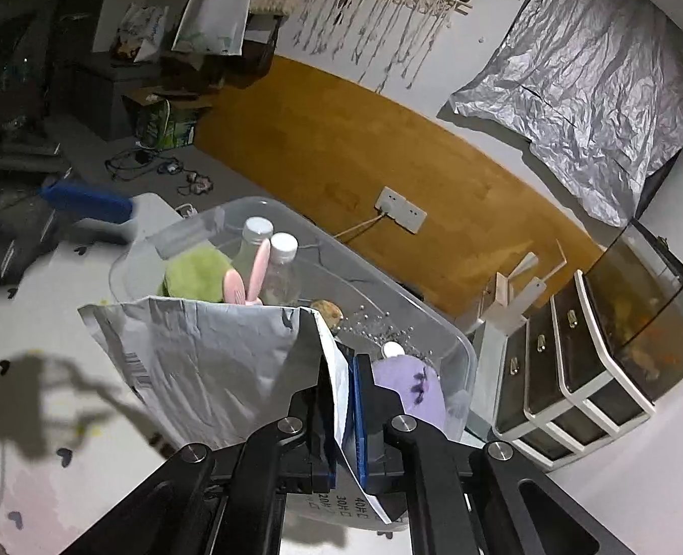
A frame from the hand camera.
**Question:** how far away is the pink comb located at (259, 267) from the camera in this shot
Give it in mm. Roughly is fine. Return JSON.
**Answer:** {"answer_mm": 311}

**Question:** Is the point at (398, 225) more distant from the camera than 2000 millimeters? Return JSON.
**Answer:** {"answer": false}

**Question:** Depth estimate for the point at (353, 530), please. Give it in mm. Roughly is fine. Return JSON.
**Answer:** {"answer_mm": 328}

